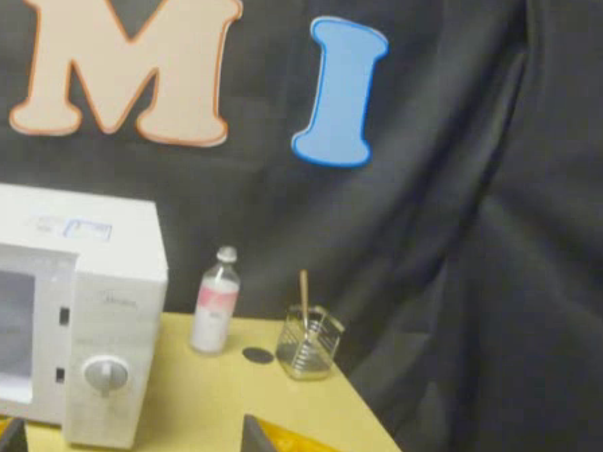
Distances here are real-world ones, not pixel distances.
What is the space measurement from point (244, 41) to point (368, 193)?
1.331ft

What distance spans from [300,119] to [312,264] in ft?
1.06

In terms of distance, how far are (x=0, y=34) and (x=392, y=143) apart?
780 mm

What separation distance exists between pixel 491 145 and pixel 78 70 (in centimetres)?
88.2

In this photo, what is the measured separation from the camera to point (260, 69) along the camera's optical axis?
734mm

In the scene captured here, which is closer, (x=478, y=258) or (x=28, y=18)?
(x=28, y=18)

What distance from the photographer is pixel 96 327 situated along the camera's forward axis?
0.35m

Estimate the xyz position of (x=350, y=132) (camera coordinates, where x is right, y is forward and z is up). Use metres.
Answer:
(0.105, 0.833, 0.203)

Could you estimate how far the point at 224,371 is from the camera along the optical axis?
0.67 metres

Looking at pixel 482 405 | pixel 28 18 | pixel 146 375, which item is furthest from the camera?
pixel 482 405

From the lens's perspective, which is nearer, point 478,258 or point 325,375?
point 325,375

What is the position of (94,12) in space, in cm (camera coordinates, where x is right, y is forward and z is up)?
(-31.4, 59.9, 42.8)

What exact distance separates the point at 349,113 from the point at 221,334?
20.49 inches

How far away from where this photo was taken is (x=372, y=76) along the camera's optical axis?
81.8 centimetres

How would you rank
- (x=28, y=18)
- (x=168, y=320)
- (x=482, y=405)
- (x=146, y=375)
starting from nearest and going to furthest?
(x=146, y=375) < (x=28, y=18) < (x=168, y=320) < (x=482, y=405)

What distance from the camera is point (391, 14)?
79.6 cm

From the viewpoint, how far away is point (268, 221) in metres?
0.83

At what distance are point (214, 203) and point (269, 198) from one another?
0.351 feet

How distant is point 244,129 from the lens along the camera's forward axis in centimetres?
75.5

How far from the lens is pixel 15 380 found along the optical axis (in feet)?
1.32

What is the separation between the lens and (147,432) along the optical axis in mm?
462

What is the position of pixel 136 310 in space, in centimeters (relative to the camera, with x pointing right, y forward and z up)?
(-14.5, 35.9, -8.6)

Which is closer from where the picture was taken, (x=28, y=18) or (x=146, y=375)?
(x=146, y=375)
